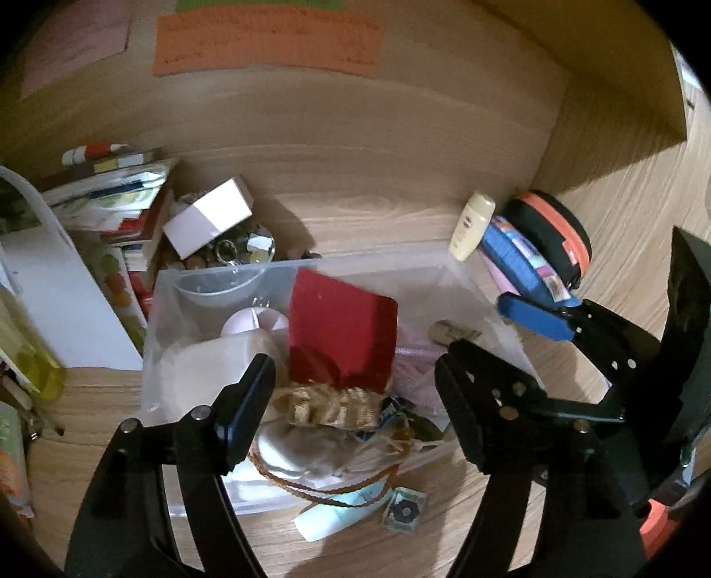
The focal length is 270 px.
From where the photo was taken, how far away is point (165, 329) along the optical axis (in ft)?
0.50

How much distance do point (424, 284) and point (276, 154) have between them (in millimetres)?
198

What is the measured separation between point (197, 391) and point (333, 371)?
7.7 cm

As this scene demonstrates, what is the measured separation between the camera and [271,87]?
186 millimetres

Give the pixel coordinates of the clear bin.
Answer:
[467,276]

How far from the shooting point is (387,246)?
37.3cm

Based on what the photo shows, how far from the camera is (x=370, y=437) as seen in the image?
13.6 cm

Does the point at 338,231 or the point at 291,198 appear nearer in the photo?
the point at 291,198

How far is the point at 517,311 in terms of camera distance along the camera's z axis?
0.514 feet

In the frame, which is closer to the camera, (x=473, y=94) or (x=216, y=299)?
(x=216, y=299)

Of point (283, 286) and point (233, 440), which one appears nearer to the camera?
point (233, 440)

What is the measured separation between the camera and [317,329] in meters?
0.16

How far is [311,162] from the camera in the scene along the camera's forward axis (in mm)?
255

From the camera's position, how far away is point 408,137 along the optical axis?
0.27m

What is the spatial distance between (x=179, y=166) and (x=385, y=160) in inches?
8.54

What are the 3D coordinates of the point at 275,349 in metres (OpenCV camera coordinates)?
(-0.043, 0.033, 0.143)

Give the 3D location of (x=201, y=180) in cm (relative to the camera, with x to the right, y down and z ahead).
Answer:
(-15.0, -10.5, 22.2)

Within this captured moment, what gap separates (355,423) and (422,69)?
12.43 inches
